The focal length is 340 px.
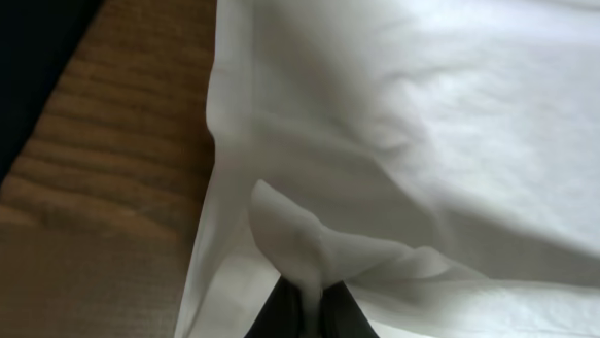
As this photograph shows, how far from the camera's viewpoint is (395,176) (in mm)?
174

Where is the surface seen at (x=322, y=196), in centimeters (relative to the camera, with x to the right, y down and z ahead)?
(1.2, 1.4, 17.0)

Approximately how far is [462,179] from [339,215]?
73 millimetres

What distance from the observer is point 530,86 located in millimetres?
199

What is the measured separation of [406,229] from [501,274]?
6.4 cm

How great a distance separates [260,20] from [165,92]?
2.41 inches

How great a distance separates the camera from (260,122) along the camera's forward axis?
166 mm

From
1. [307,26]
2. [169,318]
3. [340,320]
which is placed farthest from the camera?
[307,26]

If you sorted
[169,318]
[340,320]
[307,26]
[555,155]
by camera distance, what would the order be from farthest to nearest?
[555,155]
[307,26]
[169,318]
[340,320]

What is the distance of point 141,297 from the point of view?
154 millimetres

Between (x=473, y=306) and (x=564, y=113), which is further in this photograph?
(x=564, y=113)

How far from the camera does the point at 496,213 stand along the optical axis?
0.18m

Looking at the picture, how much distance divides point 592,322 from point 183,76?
0.867 ft

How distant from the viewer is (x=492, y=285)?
0.592 feet

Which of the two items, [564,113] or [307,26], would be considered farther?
[564,113]

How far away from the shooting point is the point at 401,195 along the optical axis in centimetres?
17.5

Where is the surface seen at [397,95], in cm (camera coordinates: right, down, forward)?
(5.3, -4.0, 18.0)

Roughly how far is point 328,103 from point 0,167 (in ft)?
0.50

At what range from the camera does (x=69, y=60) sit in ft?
0.53

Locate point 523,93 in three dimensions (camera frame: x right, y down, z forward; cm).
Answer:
(13.6, -4.6, 19.7)

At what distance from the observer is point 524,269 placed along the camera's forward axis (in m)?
0.18

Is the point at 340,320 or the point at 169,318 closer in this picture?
the point at 340,320

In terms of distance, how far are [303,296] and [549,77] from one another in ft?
0.71
